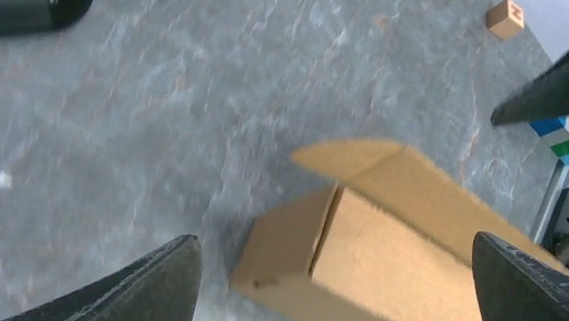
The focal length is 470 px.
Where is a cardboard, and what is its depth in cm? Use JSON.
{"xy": [505, 20], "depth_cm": 55.0}
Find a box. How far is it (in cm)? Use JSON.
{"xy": [354, 262], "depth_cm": 23.4}
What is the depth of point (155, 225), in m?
0.272
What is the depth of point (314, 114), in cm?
36.6
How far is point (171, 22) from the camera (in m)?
0.315
